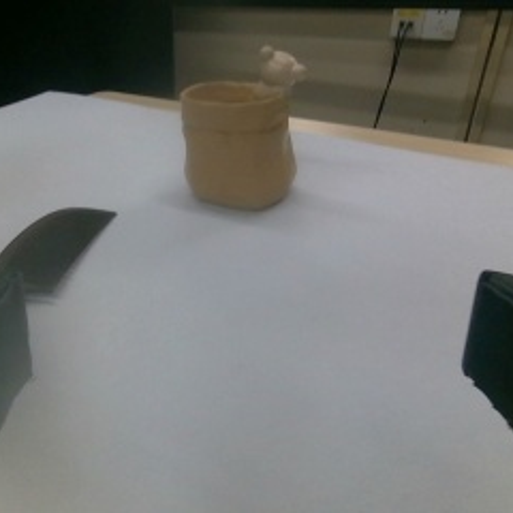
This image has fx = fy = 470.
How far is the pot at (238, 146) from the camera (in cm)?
33.4
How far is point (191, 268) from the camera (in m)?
0.287
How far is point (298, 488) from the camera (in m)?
0.168
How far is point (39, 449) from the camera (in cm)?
18.7
